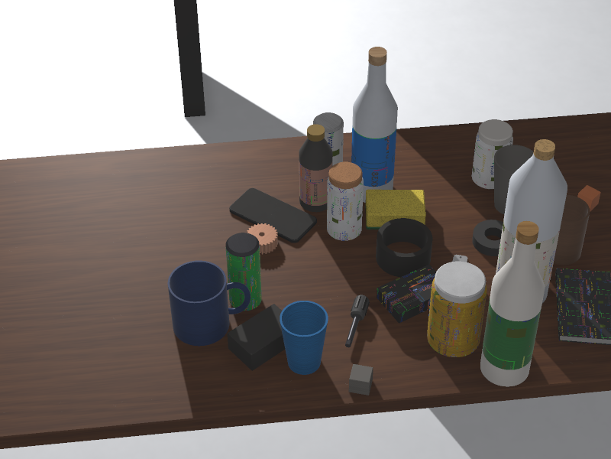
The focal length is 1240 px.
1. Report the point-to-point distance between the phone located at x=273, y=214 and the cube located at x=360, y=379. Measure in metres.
approx. 0.41 m
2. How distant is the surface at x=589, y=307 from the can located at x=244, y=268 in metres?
approx. 0.56 m
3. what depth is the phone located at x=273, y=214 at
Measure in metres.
approx. 2.16 m
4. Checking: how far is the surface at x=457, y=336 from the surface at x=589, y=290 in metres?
approx. 0.27 m
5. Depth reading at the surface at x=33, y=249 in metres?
approx. 2.12 m
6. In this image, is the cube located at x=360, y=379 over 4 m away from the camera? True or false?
false
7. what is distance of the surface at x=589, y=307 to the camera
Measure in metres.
approx. 2.00 m
